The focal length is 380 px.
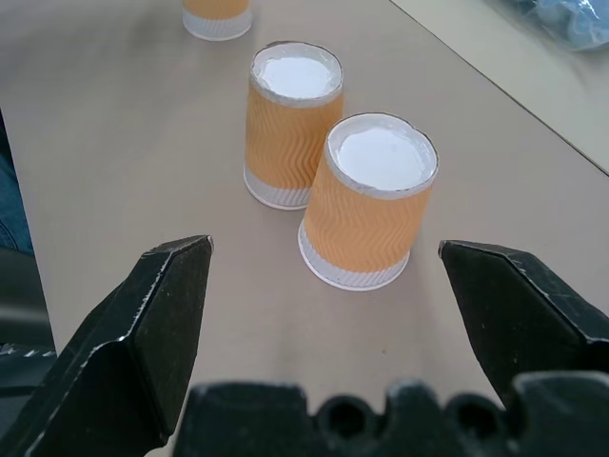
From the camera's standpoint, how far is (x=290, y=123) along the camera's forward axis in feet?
0.703

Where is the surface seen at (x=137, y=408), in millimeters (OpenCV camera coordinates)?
(-28, 31, 63)

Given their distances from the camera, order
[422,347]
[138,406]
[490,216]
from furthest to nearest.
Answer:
[490,216], [422,347], [138,406]

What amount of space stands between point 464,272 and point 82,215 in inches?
9.43

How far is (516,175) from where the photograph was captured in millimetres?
288

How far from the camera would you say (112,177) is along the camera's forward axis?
0.863 ft

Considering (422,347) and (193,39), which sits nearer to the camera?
(422,347)

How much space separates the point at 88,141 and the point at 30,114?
0.057m

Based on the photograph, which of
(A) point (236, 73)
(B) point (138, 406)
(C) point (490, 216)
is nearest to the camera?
(B) point (138, 406)

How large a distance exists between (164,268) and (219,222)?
179 millimetres

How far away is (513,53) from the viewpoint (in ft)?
1.259

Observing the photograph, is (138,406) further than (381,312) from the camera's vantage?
No

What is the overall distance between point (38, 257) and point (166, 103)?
15.5 centimetres

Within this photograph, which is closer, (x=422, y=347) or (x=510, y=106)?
(x=422, y=347)

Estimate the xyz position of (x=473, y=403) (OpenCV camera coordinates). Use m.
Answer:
(0.025, 0.025, 0.052)

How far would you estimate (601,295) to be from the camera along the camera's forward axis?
0.236 metres

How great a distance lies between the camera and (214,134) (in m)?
0.292

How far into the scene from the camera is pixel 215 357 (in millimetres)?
200

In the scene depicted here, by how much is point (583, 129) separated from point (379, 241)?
0.257 metres

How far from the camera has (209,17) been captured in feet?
1.139

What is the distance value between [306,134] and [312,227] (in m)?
0.055

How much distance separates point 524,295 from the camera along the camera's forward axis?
0.069 m

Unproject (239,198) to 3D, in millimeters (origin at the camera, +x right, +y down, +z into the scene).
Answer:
(-41, -20, 259)
